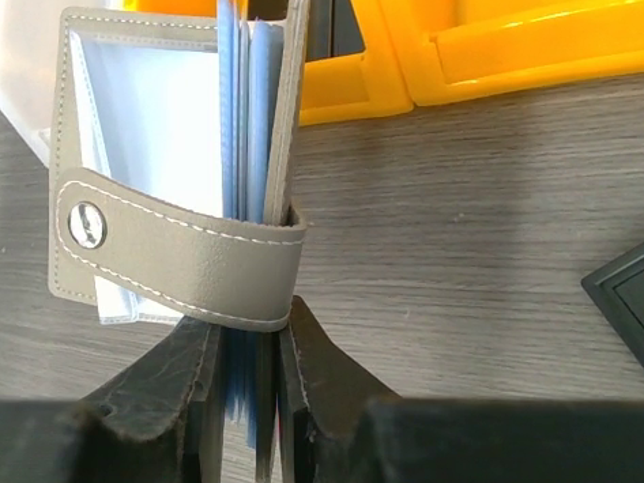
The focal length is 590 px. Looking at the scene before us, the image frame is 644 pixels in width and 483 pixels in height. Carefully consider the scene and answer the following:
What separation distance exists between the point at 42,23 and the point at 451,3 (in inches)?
9.69

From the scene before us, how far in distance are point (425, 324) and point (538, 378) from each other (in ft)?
0.16

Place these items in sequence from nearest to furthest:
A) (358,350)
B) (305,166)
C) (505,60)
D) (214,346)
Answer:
1. (214,346)
2. (505,60)
3. (358,350)
4. (305,166)

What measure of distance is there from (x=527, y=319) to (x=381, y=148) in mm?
100

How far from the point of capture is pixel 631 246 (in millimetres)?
228

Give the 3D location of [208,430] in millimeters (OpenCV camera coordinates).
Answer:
(-17, 29, 88)

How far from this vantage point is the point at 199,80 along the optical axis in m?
0.12

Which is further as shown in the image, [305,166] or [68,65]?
[305,166]

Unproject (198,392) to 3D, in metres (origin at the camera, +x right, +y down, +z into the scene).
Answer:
(-0.018, 0.022, 0.083)

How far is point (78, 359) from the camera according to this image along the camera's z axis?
0.37 m

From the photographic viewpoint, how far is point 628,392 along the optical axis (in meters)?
0.22

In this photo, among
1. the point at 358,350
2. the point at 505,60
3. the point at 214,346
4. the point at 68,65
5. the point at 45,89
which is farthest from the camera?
the point at 45,89

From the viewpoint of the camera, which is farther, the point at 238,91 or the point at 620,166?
the point at 620,166

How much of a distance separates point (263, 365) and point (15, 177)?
38.7cm

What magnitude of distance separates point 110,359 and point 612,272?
0.28 m

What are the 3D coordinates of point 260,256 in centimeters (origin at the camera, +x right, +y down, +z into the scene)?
(-1.1, 0.3, 10.6)

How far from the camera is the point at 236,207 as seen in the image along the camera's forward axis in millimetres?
114

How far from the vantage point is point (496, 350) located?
246mm

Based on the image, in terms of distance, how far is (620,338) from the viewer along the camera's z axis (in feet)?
0.74

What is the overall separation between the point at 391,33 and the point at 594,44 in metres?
0.07

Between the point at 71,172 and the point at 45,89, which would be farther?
the point at 45,89

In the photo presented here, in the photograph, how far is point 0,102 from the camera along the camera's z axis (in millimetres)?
327

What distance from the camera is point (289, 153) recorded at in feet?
0.36
